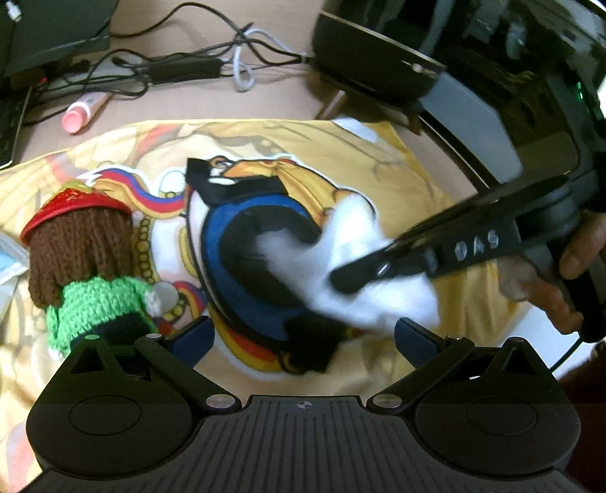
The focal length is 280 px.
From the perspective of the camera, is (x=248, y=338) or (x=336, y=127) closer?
(x=248, y=338)

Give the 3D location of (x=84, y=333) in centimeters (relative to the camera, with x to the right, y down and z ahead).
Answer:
(-10.2, 3.9, 9.9)

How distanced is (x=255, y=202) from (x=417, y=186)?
0.708ft

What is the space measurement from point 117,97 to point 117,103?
0.072 ft

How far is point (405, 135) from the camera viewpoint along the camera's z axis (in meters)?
0.418

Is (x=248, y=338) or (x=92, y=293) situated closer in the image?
(x=92, y=293)

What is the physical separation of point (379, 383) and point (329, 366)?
0.036 m

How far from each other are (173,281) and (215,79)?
34.2cm

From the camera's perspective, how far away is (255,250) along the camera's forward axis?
7.21 inches

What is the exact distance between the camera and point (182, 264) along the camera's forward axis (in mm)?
177

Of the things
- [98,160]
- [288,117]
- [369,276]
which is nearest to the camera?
[369,276]

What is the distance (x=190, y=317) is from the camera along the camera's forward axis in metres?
0.158

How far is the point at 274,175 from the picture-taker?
10.10 inches

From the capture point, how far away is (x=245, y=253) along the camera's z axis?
0.596 ft

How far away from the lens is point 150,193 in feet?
0.662

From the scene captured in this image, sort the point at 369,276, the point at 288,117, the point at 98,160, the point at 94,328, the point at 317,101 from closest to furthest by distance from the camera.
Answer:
the point at 94,328
the point at 369,276
the point at 98,160
the point at 288,117
the point at 317,101

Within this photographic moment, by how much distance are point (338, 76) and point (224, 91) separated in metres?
0.158

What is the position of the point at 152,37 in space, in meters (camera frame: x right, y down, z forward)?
(-0.237, -0.335, 0.306)

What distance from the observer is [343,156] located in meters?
0.311

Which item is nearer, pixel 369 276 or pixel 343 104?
pixel 369 276

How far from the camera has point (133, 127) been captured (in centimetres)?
23.4

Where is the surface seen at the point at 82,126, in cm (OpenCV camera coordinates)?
(-23.5, -13.2, 21.2)

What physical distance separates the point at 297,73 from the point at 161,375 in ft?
1.755
